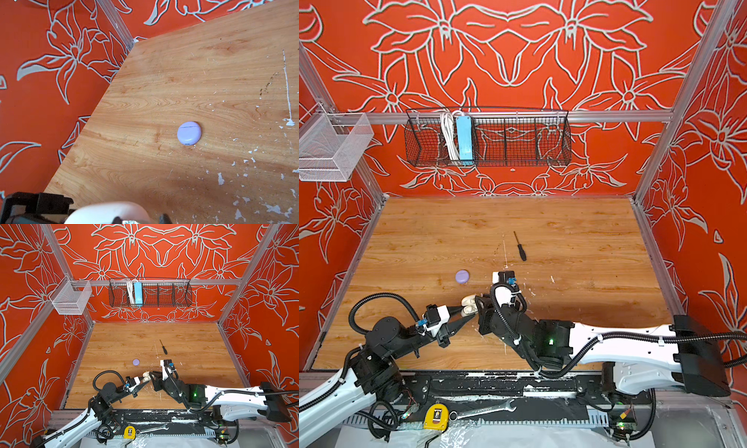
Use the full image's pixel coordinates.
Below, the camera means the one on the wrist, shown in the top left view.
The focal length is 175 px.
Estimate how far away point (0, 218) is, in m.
0.140
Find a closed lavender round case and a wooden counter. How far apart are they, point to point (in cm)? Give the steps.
Closed lavender round case: pixel (189, 133), depth ≈ 35.4 cm
Wooden counter: pixel (221, 54), depth ≈ 45.6 cm
Gap in the image plane ≈ 21.8 cm
Depth gap = 45.6 - 35.4 = 10.2 cm
Total distance = √(gap in the image plane² + depth gap²) = √(21.8² + 10.2²) = 24.1 cm
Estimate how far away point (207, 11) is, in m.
0.587
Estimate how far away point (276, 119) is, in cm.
29.7
